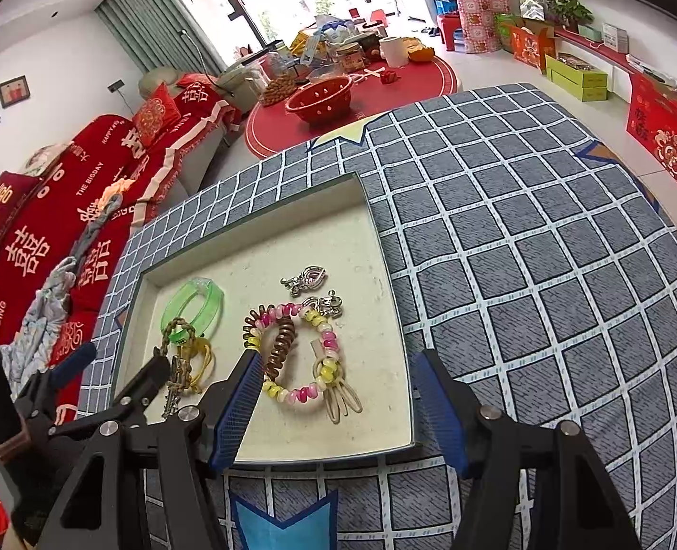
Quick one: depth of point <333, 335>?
18.6 centimeters
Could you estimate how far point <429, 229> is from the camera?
22.1 centimeters
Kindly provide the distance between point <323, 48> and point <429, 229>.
108.5 centimeters
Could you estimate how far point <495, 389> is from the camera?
14.1 centimeters
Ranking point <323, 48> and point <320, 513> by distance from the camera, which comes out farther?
point <323, 48>
